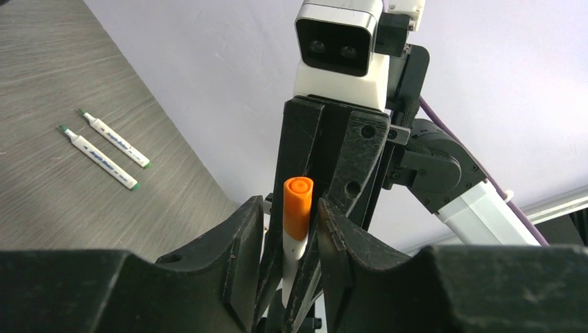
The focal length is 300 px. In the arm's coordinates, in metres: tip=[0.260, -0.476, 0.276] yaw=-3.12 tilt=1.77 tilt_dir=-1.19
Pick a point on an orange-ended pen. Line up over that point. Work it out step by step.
Orange-ended pen: at (299, 184)
Spot straight below the gripper: below the picture
Offset right in the picture ≈ -0.011 m
Offset up in the picture ≈ -0.008 m (measured parallel to the ground, though from here the point appears above the landing spot)
Picture right, in the arm's axes = (cos(yaw), sin(yaw)) = (cos(-3.12), sin(-3.12)) = (-1.000, -0.022)
Picture up, in the arm's axes = (-sin(yaw), cos(yaw)) = (0.022, -1.000)
Move = offset right * picture right + offset up * picture up = -0.011 * (-1.000, -0.022) + (-0.008) * (0.022, -1.000) = (0.011, 0.008) m
Target = tip + move = (0.260, -0.476) + (0.011, 0.008) = (0.271, -0.468) m
Distance to move = sqrt(0.011^2 + 0.008^2) = 0.014 m
Lined up to begin with (within 0.02 m)? 0.014 < 0.02, so yes
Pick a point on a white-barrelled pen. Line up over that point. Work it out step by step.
White-barrelled pen: at (80, 142)
Spot straight below the gripper: below the picture
Offset right in the picture ≈ -0.086 m
Offset up in the picture ≈ 0.197 m
Picture right, in the arm's axes = (cos(yaw), sin(yaw)) = (cos(-3.12), sin(-3.12)) = (-1.000, -0.022)
Picture up, in the arm's axes = (-sin(yaw), cos(yaw)) = (0.022, -1.000)
Move = offset right * picture right + offset up * picture up = -0.086 * (-1.000, -0.022) + 0.197 * (0.022, -1.000) = (0.090, -0.195) m
Target = tip + move = (0.260, -0.476) + (0.090, -0.195) = (0.350, -0.671) m
Distance to move = sqrt(0.090^2 + (-0.195)^2) = 0.215 m
Lined up to begin with (within 0.02 m)? 0.215 >= 0.02, so no
